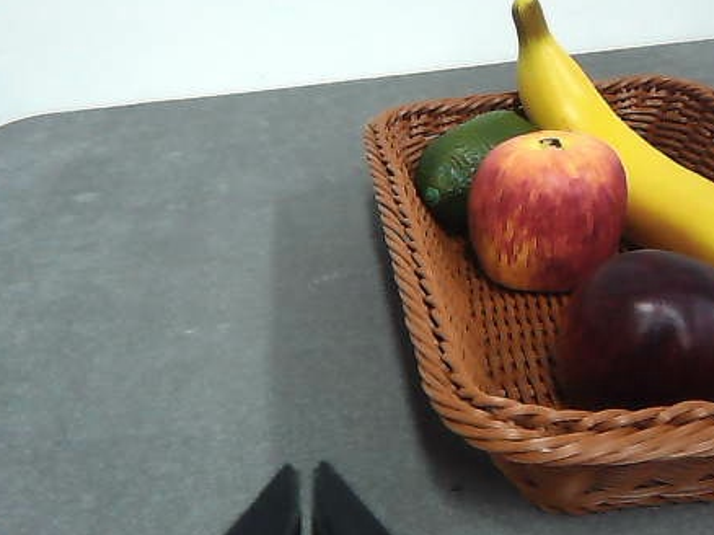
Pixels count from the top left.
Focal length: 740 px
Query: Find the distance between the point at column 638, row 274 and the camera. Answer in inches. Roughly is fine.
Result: 10 in
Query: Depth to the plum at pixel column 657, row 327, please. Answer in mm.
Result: 248 mm
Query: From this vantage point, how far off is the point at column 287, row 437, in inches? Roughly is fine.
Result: 12 in
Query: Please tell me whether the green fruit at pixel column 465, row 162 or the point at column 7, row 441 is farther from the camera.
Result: the green fruit at pixel column 465, row 162
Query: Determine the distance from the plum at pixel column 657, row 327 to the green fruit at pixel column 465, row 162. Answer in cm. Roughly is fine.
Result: 16 cm
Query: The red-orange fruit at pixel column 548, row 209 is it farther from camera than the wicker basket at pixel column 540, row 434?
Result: yep
